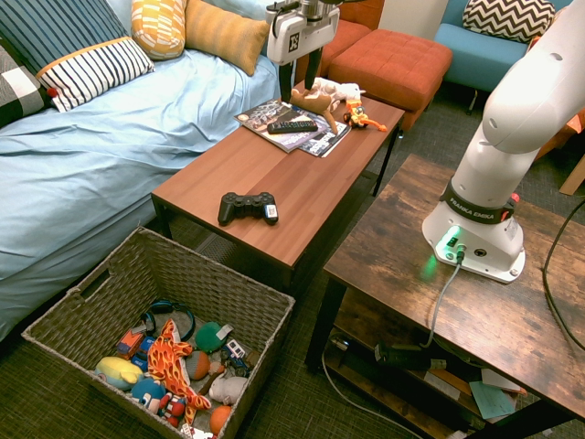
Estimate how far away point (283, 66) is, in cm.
70.8
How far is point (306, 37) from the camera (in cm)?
69.4
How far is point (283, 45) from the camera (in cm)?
64.5
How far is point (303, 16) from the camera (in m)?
0.656
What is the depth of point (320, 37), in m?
0.734
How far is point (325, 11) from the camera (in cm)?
65.8
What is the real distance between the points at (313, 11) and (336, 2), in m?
0.121
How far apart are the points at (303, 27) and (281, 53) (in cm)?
7.4
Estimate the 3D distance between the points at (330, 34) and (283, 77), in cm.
14.5
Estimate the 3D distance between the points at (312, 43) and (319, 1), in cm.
16.7
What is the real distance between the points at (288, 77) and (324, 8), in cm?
13.7
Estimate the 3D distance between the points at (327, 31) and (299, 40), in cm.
10.5
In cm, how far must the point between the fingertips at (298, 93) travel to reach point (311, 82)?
4.2
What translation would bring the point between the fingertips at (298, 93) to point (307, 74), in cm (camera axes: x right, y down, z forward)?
2.1, -4.5, 0.4
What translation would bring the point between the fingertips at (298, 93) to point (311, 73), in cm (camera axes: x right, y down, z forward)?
2.9, -4.4, -0.3
